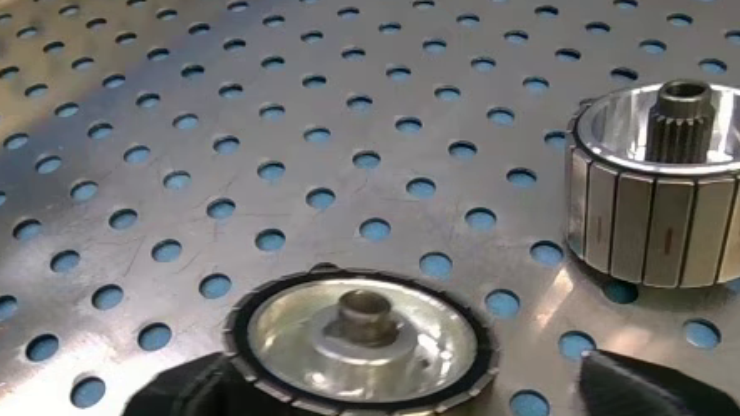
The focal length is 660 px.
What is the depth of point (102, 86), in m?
0.175
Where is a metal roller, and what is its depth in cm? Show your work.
Pixel: (363, 370)
Edges: (228, 405), (471, 405)
Span in the image = 471 − 228 = 243 px
Physical span ≈ 3.2 cm
Distance = focal length × physical span / span in the image = 660 × 3.2 / 243 = 8.7 cm
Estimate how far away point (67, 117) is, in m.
0.168
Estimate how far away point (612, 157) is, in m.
0.107
